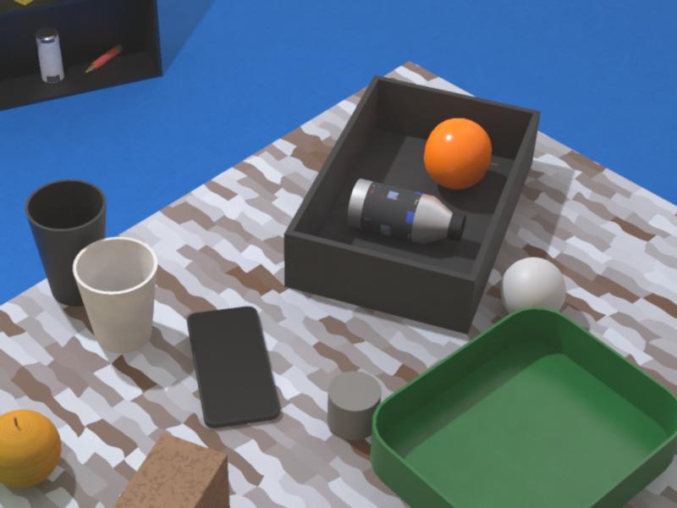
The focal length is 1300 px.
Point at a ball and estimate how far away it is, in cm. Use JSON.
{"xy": [532, 285], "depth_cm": 129.4}
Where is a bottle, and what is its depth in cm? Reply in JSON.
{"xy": [403, 213], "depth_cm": 138.7}
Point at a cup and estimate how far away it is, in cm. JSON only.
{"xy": [65, 244], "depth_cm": 126.6}
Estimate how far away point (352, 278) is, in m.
1.327
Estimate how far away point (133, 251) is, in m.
1.281
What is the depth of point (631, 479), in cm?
114.6
